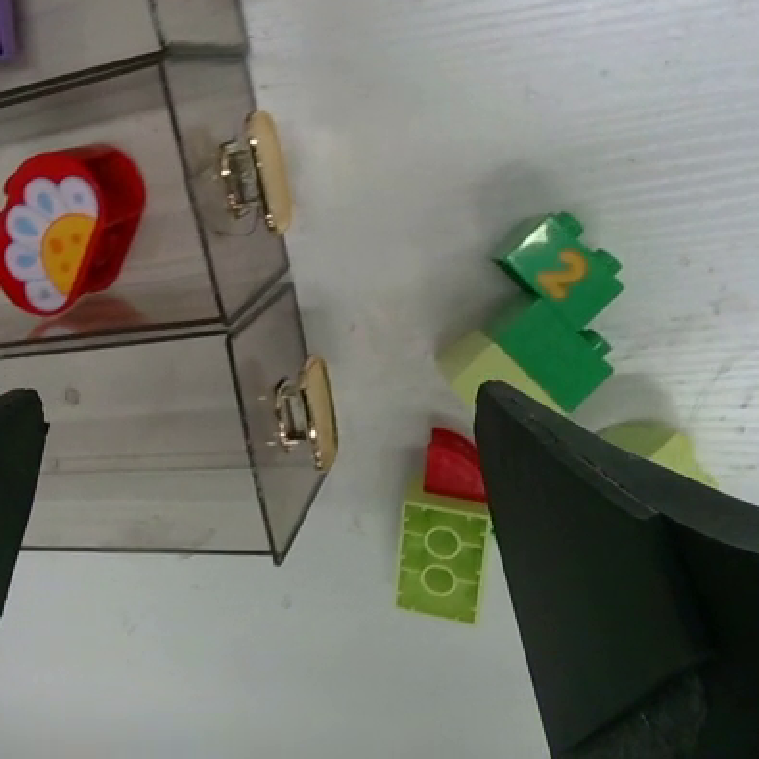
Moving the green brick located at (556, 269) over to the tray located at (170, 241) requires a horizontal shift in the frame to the left.
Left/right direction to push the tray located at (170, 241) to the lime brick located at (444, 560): right.
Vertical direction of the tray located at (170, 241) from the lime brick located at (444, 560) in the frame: up
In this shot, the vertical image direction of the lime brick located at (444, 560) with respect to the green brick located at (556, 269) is down.
